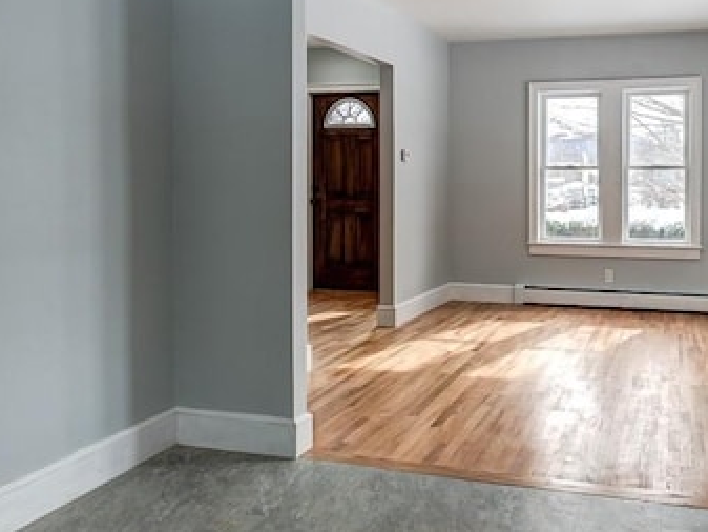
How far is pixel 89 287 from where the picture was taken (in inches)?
117

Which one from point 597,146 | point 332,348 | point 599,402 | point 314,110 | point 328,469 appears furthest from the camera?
point 314,110

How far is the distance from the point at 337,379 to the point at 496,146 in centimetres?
336

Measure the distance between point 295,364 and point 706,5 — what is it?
13.9ft

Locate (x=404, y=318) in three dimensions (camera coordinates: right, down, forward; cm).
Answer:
(43, 42, 619)

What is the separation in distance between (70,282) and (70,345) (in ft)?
0.76

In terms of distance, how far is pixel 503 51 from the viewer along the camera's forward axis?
6.79 m

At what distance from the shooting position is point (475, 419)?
3641mm

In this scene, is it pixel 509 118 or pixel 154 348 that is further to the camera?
pixel 509 118

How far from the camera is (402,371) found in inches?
182

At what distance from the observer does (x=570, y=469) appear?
2.97m

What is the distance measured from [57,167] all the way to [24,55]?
1.31ft

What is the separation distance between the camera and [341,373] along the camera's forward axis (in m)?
4.64

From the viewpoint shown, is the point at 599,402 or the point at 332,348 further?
the point at 332,348

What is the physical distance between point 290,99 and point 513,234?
426 centimetres

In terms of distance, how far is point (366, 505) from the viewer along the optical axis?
9.02ft

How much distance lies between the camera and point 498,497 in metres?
2.75

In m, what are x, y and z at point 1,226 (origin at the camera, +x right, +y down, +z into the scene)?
(-1.14, -0.14, 2.58)

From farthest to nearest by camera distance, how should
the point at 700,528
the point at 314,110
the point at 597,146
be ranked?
the point at 314,110, the point at 597,146, the point at 700,528

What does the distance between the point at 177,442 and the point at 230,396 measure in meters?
0.33

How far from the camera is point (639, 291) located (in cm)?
652

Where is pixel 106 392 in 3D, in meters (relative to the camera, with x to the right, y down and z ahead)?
(-0.94, 0.48, 3.08)

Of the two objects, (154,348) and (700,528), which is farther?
(154,348)
